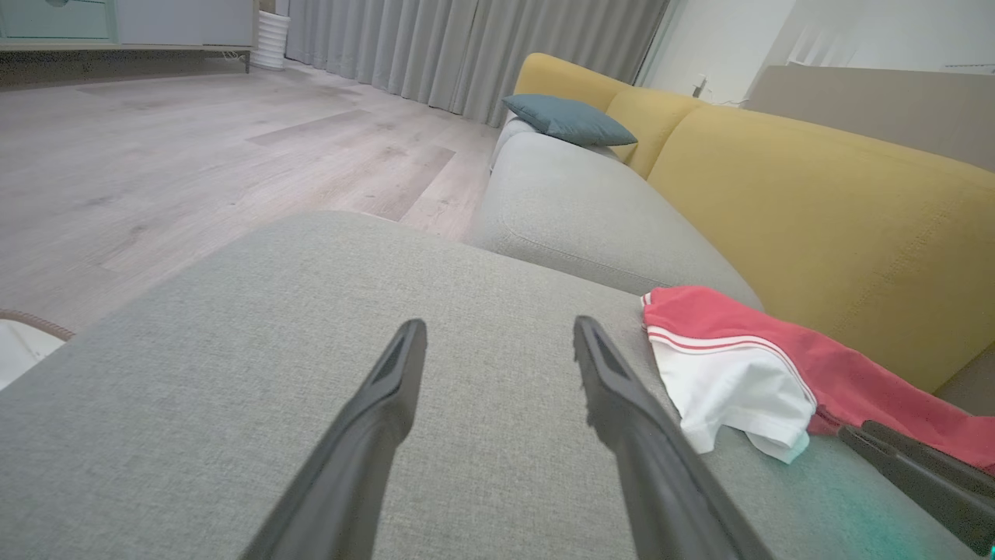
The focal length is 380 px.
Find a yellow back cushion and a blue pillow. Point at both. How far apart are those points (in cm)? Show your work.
Yellow back cushion: at (844, 216), depth ≈ 65.1 cm
Blue pillow: at (561, 117), depth ≈ 157.5 cm
Offset across the image ≈ 69.9 cm
Depth offset = 157.5 - 65.1 = 92.4 cm
Straight-line distance = sqrt(offset across the image^2 + depth offset^2) = sqrt(69.9^2 + 92.4^2) = 115.9 cm
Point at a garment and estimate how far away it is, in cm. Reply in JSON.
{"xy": [755, 370], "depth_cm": 28.2}
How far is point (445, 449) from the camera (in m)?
0.214
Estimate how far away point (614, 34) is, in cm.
307.3
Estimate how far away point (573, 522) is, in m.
0.200
